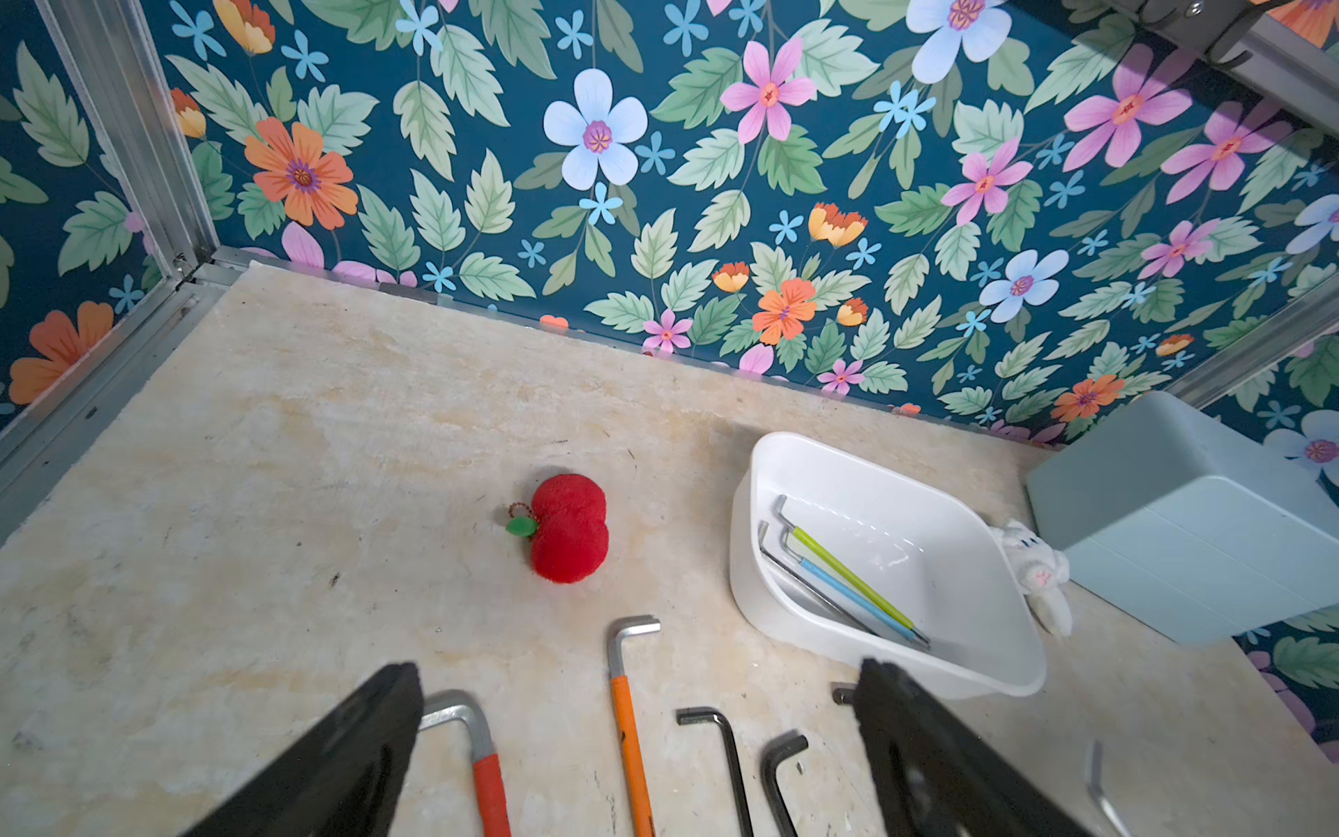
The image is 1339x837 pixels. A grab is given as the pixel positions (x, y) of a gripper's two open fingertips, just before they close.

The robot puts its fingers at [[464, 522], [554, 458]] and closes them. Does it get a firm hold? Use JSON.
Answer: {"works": false, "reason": "misses"}

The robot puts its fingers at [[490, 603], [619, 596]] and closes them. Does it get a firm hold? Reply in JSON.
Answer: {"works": false, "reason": "slips"}

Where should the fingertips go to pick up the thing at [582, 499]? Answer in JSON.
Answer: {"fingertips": [[499, 518], [614, 557]]}

